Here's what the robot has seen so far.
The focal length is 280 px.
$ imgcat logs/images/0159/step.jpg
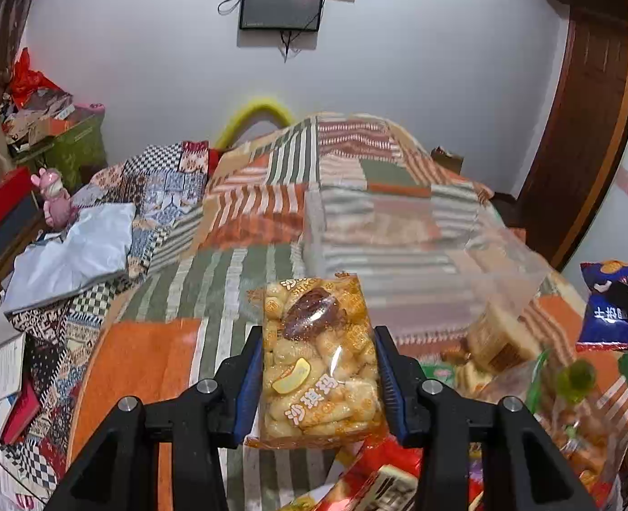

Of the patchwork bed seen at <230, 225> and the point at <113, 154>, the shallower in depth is the patchwork bed seen at <230, 225>.
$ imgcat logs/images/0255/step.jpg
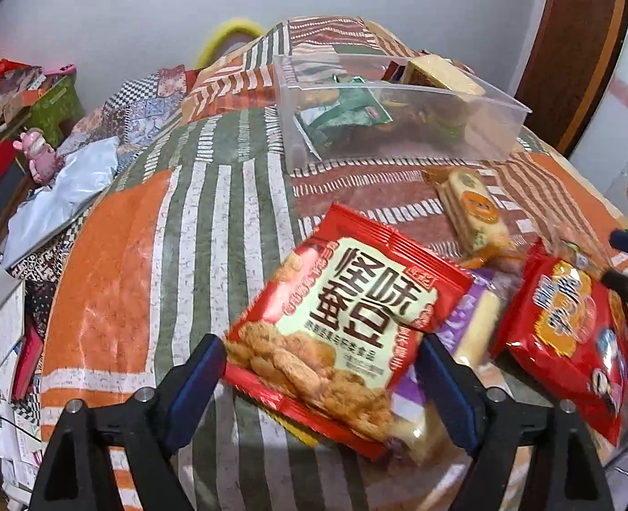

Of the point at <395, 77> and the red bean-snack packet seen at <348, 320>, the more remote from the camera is the point at <395, 77>.
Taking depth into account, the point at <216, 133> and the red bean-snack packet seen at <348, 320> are 0.24 m apart.
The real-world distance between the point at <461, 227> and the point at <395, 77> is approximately 0.20 m.
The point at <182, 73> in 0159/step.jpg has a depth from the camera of 1.13 m.
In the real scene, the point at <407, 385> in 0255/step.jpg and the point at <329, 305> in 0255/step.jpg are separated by 0.05 m, point to point.
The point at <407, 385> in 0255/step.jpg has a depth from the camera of 0.10 m.
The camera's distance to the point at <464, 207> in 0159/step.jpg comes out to 0.46 m.
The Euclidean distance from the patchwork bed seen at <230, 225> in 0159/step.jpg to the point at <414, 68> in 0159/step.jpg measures 1.55 m.
